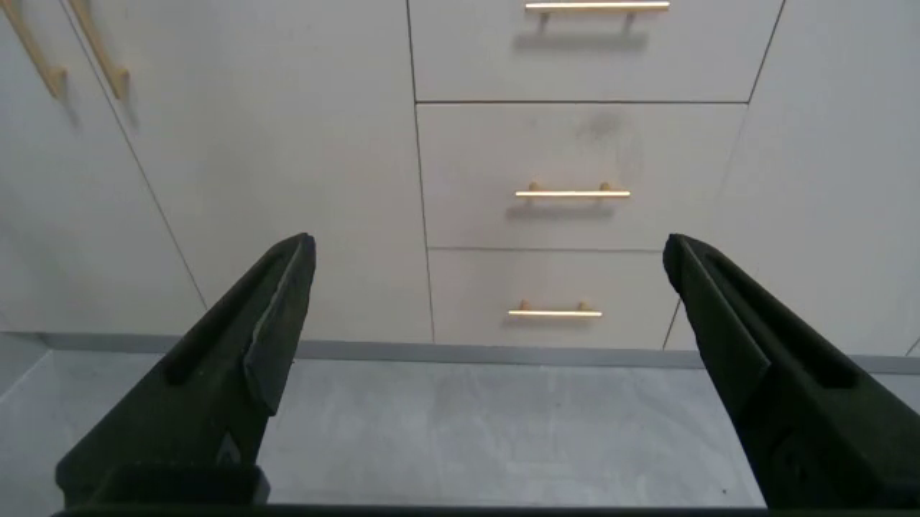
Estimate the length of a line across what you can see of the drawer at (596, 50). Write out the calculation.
Actual size ≈ 40.9 cm
Edges: (413, 50), (765, 50)
Size in the image = 765 − 413 = 352 px
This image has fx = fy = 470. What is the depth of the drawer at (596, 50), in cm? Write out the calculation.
Depth = focal length × actual size / size in the image = 470 × 40.9 / 352 = 54.6 cm
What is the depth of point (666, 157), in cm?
62.4
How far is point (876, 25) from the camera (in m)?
0.520
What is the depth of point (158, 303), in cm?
85.2
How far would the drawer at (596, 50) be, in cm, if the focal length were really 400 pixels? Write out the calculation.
Depth = focal length × actual size / size in the image = 400 × 40.9 / 352 = 46.5 cm
